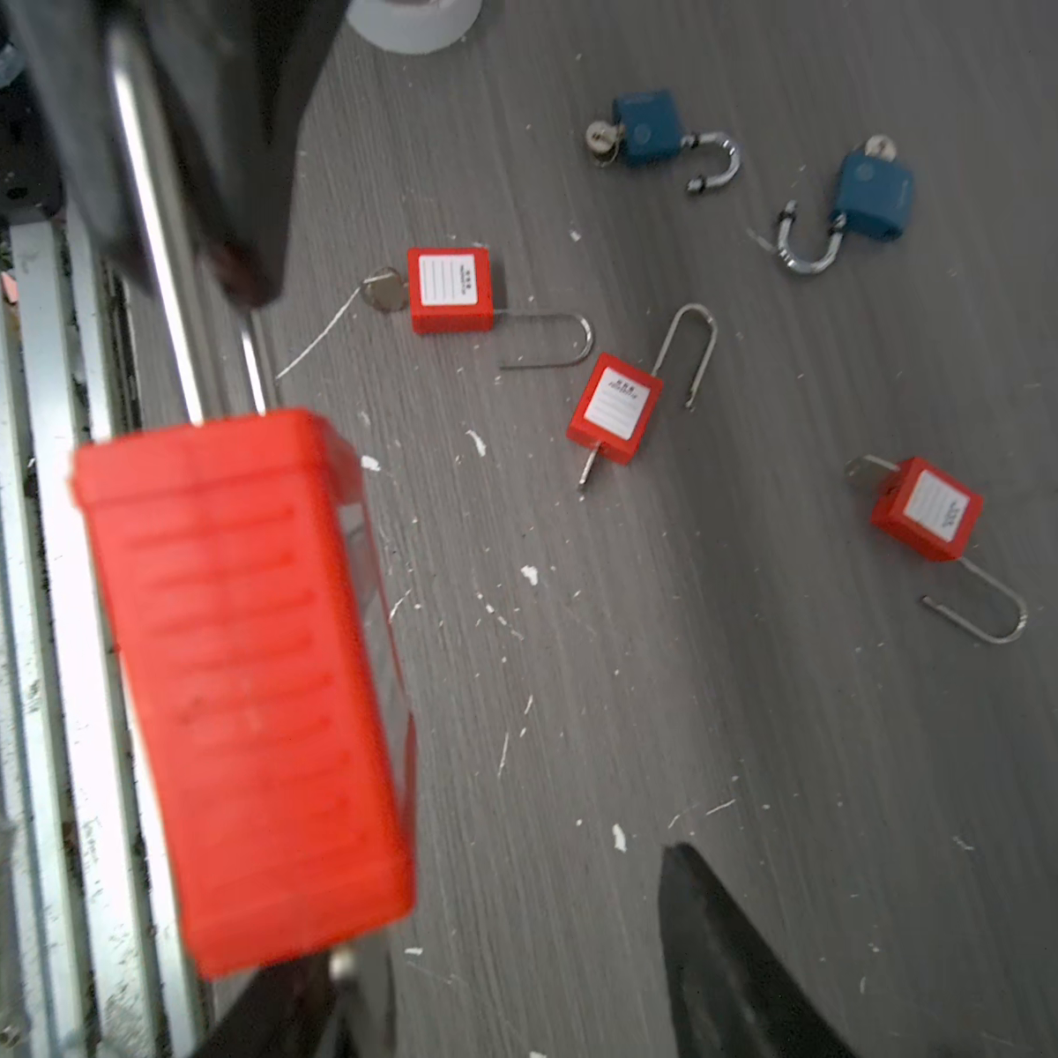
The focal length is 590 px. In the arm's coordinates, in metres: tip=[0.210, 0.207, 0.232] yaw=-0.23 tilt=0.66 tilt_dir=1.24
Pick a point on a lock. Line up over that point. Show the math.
Lock: pixel (256, 686)
Where the gripper would land: (488, 722)
Offset right in the image ≈ -0.026 m
Offset up in the image ≈ 0.030 m
Image right, in the arm's axes = (cos(yaw), sin(yaw)) = (cos(-0.23), sin(-0.23)) = (0.974, -0.228)
Image up, in the arm's axes = (-sin(yaw), cos(yaw)) = (0.228, 0.974)
Move = offset right * image right + offset up * image up = -0.026 * (0.974, -0.228) + 0.030 * (0.228, 0.974) = (-0.018, 0.035) m
New position = tip + move = (0.210, 0.207) + (-0.018, 0.035) = (0.192, 0.242) m
Length of the move = sqrt((-0.018)^2 + 0.035^2) = 0.039 m
Lined up to begin with (within 0.02 m)? 0.039 >= 0.02, so no
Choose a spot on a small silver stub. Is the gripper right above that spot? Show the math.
Small silver stub: pixel (344, 962)
Where the gripper would land: (488, 722)
Offset right in the image ≈ -0.024 m
Offset up in the image ≈ -0.004 m
Image right, in the arm's axes = (cos(yaw), sin(yaw)) = (cos(-0.23), sin(-0.23)) = (0.974, -0.228)
Image up, in the arm's axes = (-sin(yaw), cos(yaw)) = (0.228, 0.974)
Move = offset right * image right + offset up * image up = -0.024 * (0.974, -0.228) + (-0.004) * (0.228, 0.974) = (-0.024, 0.002) m
New position = tip + move = (0.210, 0.207) + (-0.024, 0.002) = (0.186, 0.209) m
Length of the move = sqrt((-0.024)^2 + 0.002^2) = 0.024 m
Lined up (within 0.02 m)? 0.024 >= 0.02, so no
